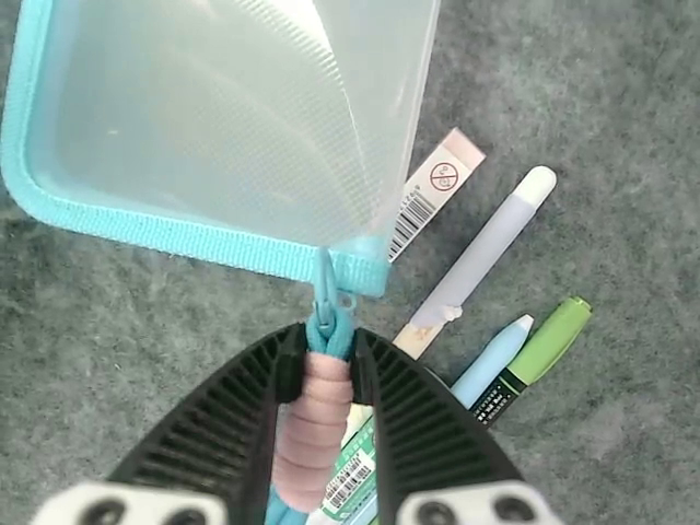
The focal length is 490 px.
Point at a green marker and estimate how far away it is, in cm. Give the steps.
Position in the image: (560, 330)
Endpoints: (520, 351), (545, 373)
Size in pixels = √((545 − 520)² + (373 − 351)²) = 33 px
Actual size ≈ 1.3 cm
Distance = focal length × actual size ÷ size in pixels = 490 × 1.3 ÷ 33 = 19.3 cm
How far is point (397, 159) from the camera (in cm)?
18.0
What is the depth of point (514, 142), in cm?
19.1
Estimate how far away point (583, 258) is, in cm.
20.1
